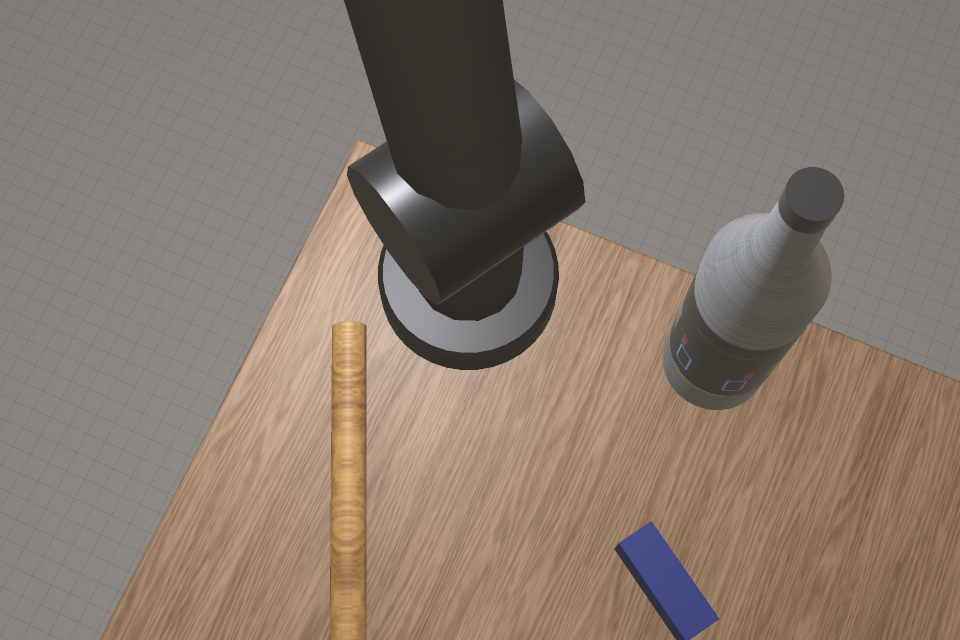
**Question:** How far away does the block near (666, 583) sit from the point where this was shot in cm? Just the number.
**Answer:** 86.3

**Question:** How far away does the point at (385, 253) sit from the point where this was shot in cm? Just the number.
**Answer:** 93.3

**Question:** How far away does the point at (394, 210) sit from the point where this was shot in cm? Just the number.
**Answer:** 73.3

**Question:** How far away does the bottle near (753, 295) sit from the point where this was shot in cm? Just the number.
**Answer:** 73.7

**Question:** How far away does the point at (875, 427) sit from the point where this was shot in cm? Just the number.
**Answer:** 92.8

